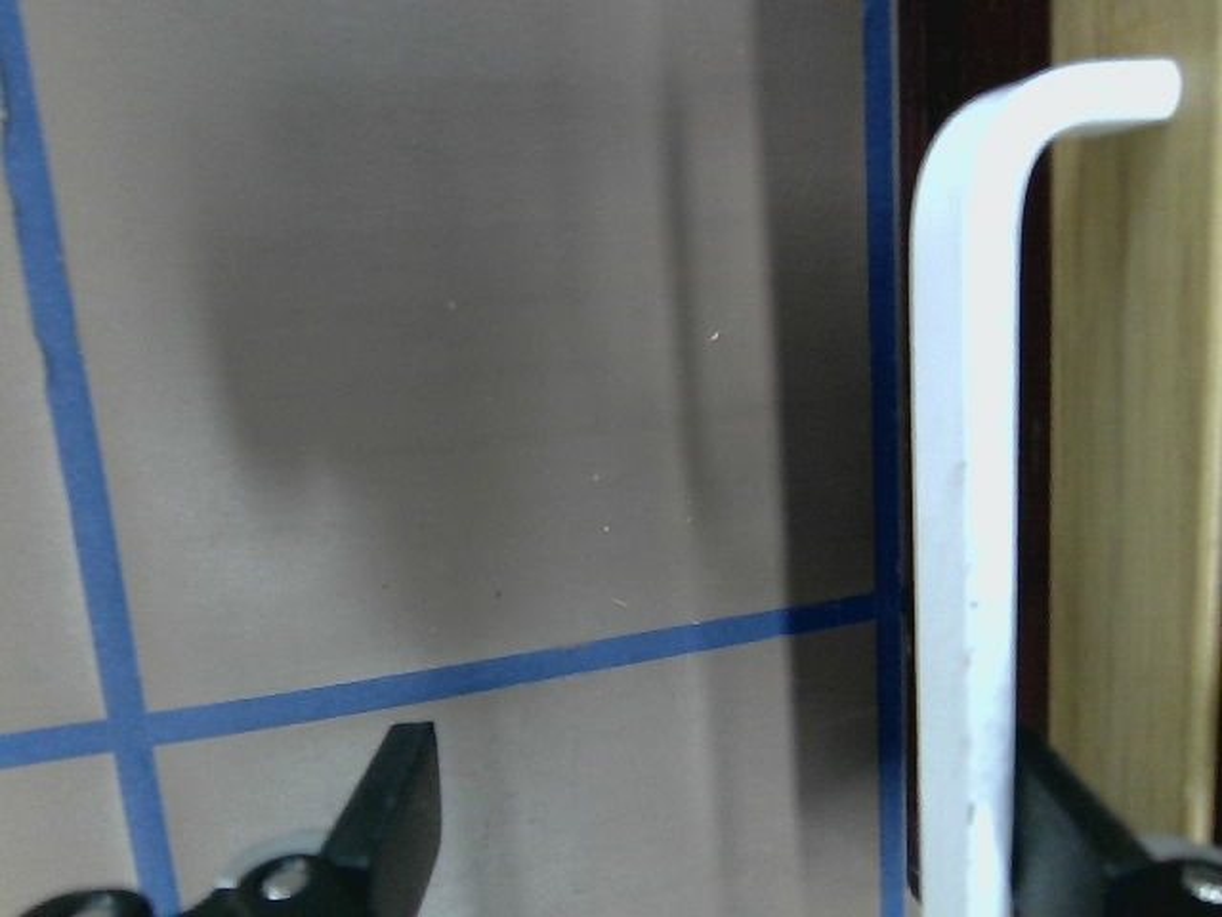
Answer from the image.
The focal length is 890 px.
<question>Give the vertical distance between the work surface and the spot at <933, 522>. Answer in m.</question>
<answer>0.15m.</answer>
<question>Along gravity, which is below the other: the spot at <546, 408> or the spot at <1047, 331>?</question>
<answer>The spot at <546, 408>.</answer>
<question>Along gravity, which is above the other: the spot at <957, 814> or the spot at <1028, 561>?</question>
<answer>The spot at <957, 814>.</answer>
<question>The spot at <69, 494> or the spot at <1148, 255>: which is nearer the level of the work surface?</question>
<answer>The spot at <69, 494>.</answer>
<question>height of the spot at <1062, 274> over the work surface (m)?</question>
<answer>0.13m.</answer>
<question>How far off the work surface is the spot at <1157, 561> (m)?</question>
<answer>0.16m.</answer>
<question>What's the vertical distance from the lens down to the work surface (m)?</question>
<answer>0.27m.</answer>
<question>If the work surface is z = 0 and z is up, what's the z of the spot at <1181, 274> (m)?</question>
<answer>0.16m.</answer>
